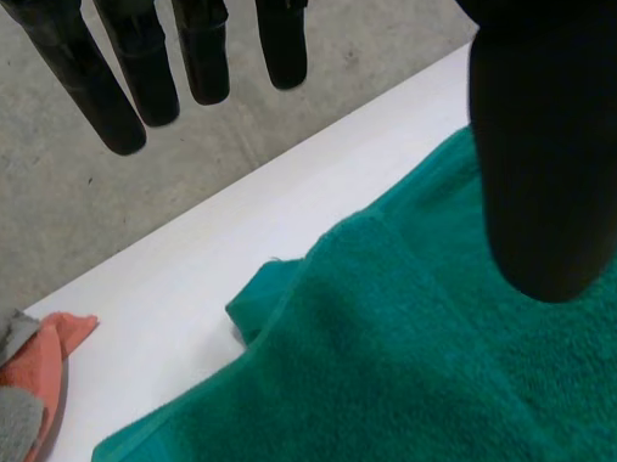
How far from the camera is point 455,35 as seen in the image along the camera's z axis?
81.4 cm

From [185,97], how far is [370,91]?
0.969 ft

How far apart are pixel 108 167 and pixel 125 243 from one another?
0.343 feet

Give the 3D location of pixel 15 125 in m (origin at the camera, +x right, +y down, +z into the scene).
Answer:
(-0.347, -0.125, 0.548)

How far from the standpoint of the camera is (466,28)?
32.32 inches

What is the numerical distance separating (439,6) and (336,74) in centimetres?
22.3

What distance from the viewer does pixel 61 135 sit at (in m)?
0.572

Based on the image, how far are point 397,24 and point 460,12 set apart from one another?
0.431 ft

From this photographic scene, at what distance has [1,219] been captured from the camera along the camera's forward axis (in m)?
0.560

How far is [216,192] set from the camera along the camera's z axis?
2.226 feet

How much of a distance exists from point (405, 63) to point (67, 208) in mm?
555

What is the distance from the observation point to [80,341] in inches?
15.96

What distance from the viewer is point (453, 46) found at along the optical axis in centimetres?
81.7

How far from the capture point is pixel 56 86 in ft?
1.836

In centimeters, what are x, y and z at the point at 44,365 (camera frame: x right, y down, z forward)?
(-19.5, 9.9, 34.1)

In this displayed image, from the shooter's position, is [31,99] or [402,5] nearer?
[31,99]

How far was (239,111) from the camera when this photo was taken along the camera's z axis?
0.669 metres

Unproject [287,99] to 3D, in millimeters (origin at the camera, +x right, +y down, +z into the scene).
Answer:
(-31, -193, 699)

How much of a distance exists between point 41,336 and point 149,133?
0.325 m
